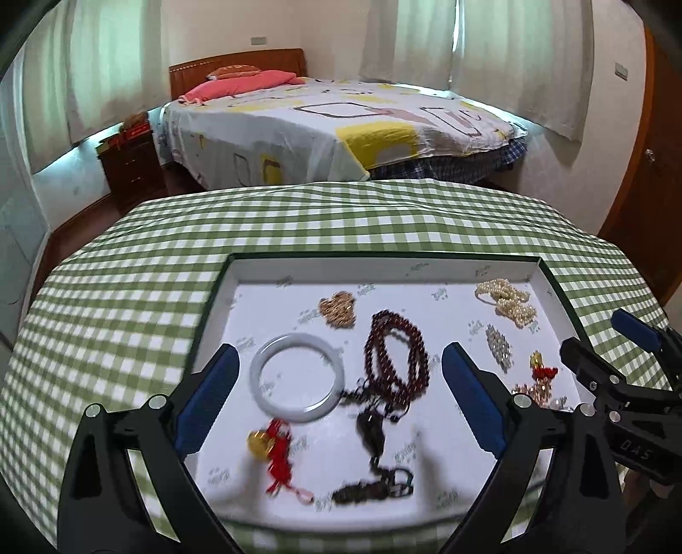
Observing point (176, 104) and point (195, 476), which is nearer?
point (195, 476)

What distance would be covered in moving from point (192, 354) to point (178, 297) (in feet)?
0.34

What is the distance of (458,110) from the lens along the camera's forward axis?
94.8cm

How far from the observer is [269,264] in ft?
0.77

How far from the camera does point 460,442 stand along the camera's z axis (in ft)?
0.47

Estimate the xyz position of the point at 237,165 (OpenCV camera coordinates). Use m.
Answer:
(-0.319, -0.335, 0.713)

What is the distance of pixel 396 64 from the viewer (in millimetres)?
1387

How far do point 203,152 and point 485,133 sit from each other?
1.20 m

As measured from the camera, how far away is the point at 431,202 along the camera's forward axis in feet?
1.35

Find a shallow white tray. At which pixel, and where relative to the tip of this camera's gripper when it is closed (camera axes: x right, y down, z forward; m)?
(383, 266), offset (0.039, -0.043, 0.107)

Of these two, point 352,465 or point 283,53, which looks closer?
point 352,465

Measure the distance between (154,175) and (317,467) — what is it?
2.11 m

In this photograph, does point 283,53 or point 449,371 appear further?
point 283,53

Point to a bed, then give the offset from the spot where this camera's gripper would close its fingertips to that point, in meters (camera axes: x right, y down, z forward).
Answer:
(341, 127), offset (0.000, -0.311, 0.309)

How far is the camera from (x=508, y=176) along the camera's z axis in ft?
4.46

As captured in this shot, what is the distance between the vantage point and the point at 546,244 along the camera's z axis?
0.31 m

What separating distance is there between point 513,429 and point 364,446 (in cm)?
11.6

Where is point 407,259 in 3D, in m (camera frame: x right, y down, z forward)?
(0.060, -0.014, 0.233)

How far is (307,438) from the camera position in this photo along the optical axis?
0.486 feet

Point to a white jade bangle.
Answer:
[297, 377]
